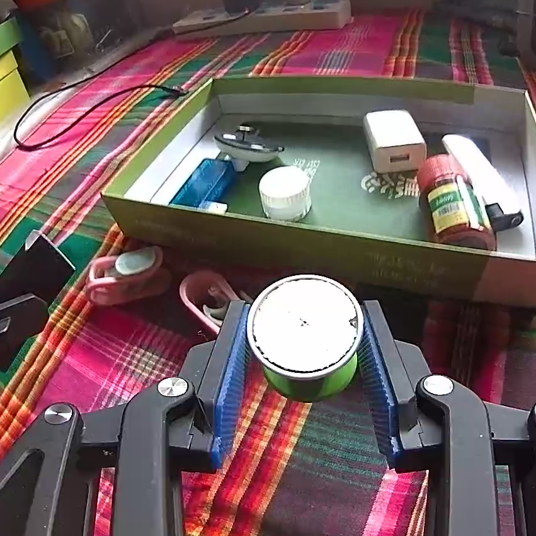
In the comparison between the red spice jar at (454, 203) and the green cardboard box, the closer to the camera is the green cardboard box.
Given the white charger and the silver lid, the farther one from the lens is the white charger.
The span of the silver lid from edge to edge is 0.03 m.
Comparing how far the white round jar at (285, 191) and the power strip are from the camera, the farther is the power strip.
